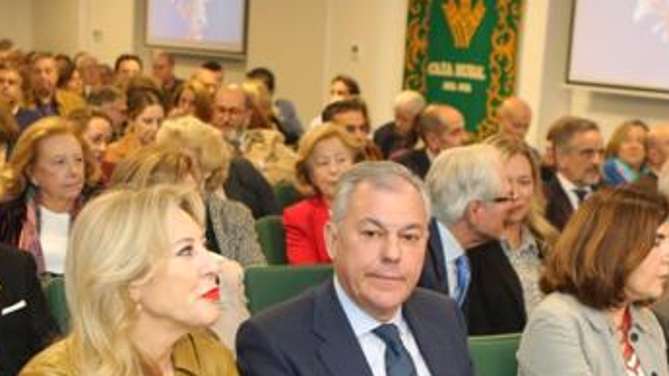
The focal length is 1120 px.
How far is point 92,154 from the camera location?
15.5 ft

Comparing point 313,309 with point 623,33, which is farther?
point 623,33

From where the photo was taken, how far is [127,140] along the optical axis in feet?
20.0

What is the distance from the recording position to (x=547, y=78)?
9.47 metres

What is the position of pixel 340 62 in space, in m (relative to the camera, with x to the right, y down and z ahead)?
(0.06, -1.27, 11.56)

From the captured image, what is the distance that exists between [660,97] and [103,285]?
7.23 meters

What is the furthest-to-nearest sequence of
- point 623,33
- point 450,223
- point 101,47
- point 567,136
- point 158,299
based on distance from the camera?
point 101,47 > point 623,33 > point 567,136 > point 450,223 > point 158,299

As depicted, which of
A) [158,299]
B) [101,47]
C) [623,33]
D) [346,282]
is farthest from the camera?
[101,47]

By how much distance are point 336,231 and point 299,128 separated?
7246 mm

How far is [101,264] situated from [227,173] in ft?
9.10

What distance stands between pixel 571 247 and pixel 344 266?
0.65 metres

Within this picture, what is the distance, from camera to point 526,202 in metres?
3.94

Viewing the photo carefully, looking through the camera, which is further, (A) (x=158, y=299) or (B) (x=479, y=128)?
(B) (x=479, y=128)

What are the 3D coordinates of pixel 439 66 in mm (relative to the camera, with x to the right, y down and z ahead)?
(974, -1118, 10455)

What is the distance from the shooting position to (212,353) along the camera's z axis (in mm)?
2223

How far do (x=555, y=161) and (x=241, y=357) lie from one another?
3.45m

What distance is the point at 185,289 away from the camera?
2050mm

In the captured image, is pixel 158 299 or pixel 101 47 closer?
pixel 158 299

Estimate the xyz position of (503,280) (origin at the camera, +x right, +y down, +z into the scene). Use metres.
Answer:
(0.55, 0.30, 3.60)

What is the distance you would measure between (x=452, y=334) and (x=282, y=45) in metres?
10.1

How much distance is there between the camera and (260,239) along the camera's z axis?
4.45m

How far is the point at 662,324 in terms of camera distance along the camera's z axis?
2931mm

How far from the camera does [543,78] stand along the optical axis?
9.43 m
